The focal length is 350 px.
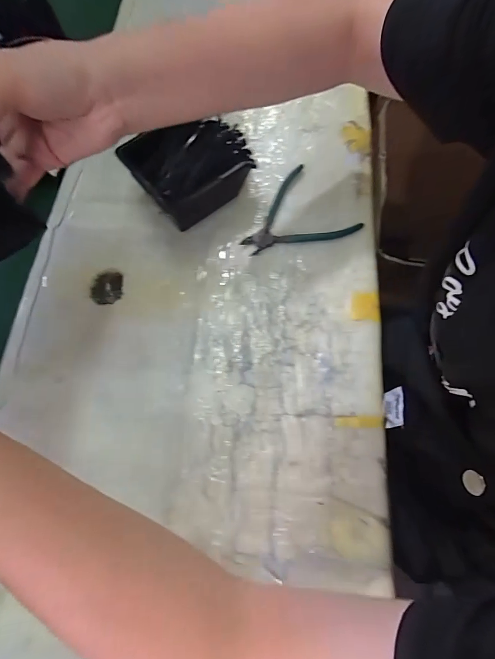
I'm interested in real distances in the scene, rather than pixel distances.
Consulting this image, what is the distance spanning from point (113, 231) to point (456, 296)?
1.312 feet

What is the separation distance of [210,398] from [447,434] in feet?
0.731

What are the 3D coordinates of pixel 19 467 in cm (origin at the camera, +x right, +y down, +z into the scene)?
(-13.9, 8.4, 21.3)

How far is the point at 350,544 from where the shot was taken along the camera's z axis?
326 millimetres

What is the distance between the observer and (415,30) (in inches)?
10.40

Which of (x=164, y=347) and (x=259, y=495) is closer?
(x=259, y=495)

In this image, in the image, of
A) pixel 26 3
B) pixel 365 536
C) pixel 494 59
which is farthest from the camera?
pixel 26 3

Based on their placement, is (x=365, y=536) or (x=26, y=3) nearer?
(x=365, y=536)

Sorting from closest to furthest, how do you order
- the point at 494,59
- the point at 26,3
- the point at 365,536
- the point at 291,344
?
the point at 494,59 → the point at 365,536 → the point at 291,344 → the point at 26,3

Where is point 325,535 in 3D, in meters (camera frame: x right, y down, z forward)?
(0.073, 0.194, 0.331)

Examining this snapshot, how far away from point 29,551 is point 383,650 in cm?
19.3

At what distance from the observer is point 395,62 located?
0.895ft

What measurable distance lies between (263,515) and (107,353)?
0.782 feet

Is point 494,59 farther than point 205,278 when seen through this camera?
No

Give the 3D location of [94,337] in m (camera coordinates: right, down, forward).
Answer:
(-0.176, 0.009, 0.404)

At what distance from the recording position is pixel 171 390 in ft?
1.257

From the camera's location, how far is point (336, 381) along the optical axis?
14.92 inches

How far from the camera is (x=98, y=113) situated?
0.819 feet

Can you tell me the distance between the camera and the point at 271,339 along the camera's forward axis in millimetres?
399

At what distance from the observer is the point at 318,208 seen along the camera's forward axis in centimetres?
45.2

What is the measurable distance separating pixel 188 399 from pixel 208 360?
0.154 ft

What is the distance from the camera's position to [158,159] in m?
0.429

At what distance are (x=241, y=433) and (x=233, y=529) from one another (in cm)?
8.9
